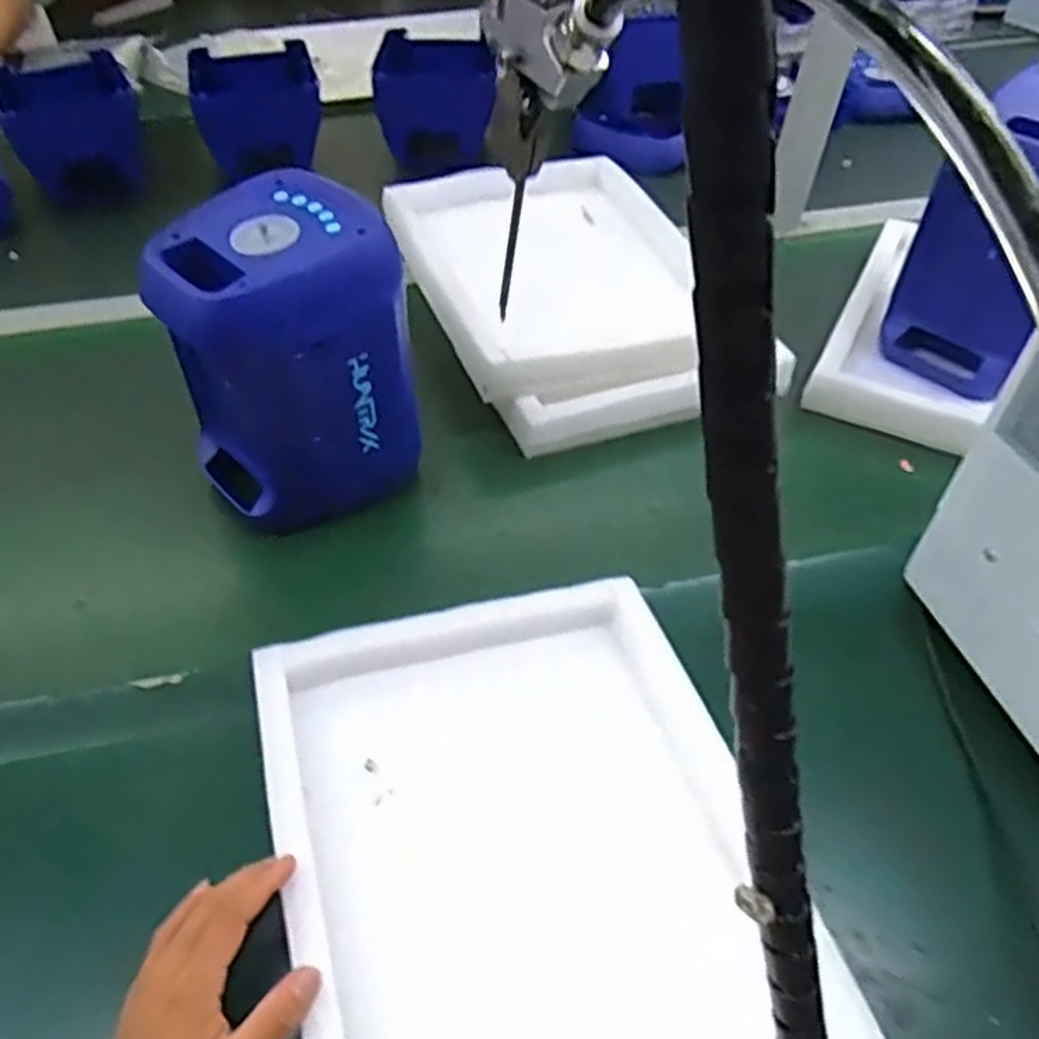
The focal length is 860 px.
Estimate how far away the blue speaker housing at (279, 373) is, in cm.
70.4
